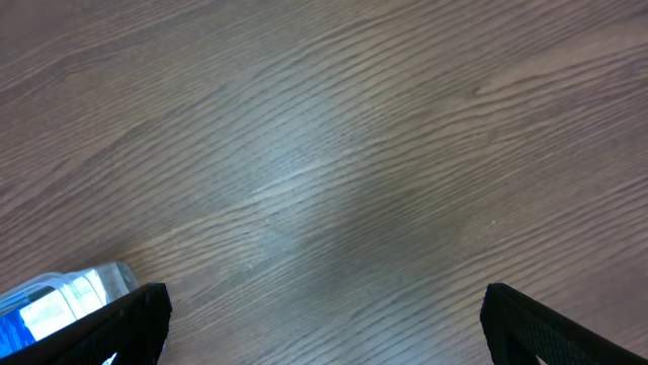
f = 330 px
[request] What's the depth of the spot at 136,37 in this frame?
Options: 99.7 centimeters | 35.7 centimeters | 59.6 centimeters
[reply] 35.7 centimeters
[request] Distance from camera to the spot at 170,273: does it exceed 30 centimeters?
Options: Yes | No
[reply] Yes
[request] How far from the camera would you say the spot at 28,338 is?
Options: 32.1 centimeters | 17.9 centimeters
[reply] 32.1 centimeters
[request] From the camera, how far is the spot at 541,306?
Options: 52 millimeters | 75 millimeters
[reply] 75 millimeters
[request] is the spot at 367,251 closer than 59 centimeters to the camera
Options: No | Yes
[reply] Yes
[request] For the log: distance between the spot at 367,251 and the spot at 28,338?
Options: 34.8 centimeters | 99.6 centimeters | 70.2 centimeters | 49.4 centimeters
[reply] 34.8 centimeters
